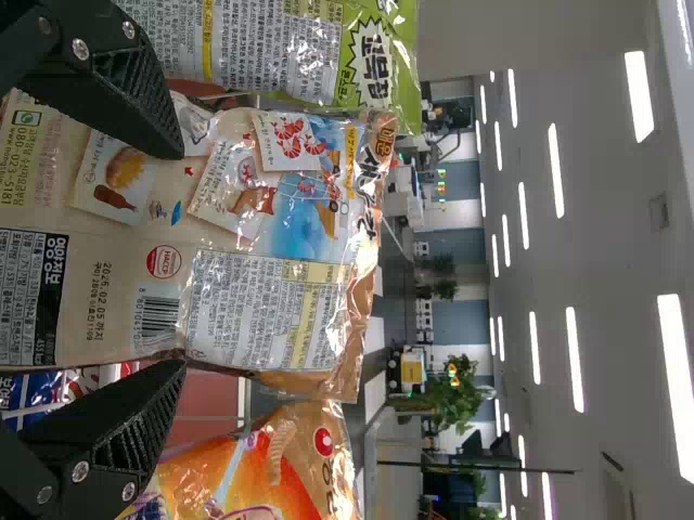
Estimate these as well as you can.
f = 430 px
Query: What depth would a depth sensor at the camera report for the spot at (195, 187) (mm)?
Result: about 194 millimetres
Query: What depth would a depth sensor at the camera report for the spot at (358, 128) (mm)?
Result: about 233 millimetres
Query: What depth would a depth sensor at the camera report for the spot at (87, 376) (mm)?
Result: about 268 millimetres
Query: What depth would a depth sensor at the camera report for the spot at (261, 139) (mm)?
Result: about 206 millimetres
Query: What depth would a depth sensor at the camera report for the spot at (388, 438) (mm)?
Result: about 6005 millimetres
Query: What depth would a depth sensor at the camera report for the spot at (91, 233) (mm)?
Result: about 185 millimetres
